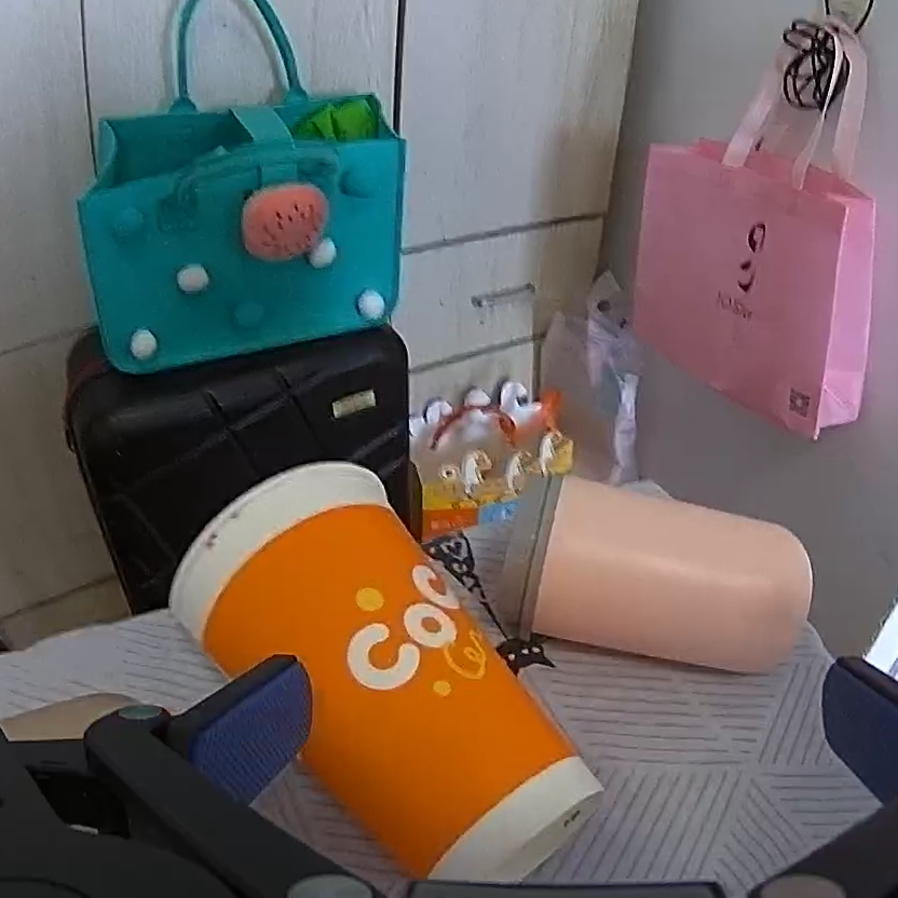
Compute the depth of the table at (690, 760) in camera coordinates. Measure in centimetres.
28.2 centimetres
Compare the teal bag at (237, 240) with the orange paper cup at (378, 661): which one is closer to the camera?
the orange paper cup
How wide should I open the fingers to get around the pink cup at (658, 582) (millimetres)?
63 millimetres
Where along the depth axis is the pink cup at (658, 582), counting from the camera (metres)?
0.289 metres
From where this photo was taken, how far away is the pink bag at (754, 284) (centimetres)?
84.0 centimetres
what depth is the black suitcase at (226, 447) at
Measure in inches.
28.5 inches
